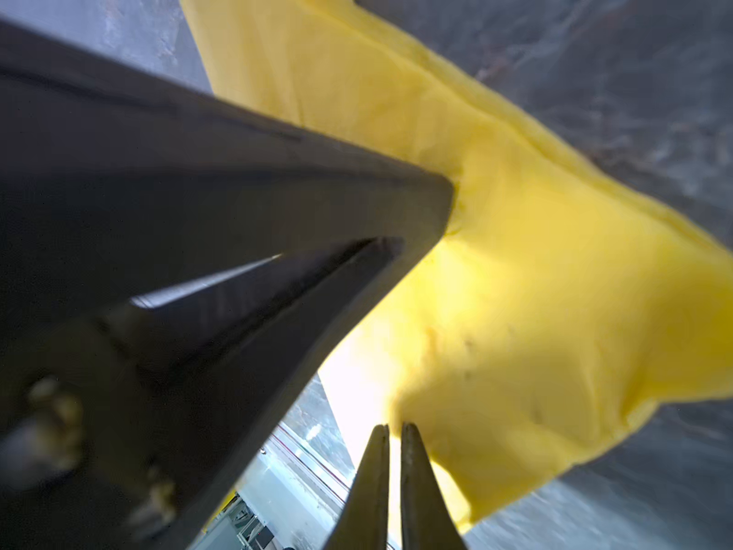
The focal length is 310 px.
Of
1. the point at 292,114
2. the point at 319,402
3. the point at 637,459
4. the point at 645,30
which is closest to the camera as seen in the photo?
the point at 645,30

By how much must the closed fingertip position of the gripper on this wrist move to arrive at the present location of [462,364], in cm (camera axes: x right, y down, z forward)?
(1.8, -2.5, -1.6)

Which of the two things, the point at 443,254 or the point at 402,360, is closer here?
the point at 443,254

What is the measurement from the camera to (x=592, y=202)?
48 millimetres

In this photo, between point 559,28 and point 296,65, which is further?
point 296,65

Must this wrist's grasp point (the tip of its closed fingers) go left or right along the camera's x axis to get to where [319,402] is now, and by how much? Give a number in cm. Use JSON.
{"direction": "left", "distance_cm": 3.3}

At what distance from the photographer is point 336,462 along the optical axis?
20.1 cm

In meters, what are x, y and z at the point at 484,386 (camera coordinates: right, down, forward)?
(0.030, 0.026, 0.077)

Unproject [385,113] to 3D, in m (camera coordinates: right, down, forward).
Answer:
(0.005, -0.033, 0.065)

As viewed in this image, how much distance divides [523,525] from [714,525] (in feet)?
0.180

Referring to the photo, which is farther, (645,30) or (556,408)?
(556,408)

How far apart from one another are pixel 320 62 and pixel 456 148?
1.53 inches

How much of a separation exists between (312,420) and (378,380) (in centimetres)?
11.0

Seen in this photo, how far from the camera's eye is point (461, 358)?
3.10 inches

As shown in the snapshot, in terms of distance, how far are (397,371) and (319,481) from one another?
19.6 cm

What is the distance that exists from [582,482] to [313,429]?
0.161 meters

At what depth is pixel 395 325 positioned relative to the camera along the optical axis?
9.1 cm

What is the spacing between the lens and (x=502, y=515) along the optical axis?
105 mm

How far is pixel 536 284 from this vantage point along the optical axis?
0.059 m

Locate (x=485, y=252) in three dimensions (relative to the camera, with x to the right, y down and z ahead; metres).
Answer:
(0.025, -0.005, 0.062)

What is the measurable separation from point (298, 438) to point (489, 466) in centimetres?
18.2

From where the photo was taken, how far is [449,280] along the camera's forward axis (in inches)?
2.84

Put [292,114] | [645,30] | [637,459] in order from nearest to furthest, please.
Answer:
[645,30]
[637,459]
[292,114]

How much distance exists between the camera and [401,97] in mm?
62

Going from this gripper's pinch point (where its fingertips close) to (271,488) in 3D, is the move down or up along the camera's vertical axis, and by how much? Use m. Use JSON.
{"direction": "down", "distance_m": 0.207}

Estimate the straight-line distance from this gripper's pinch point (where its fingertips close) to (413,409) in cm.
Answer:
1.1

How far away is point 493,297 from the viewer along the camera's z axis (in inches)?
2.61
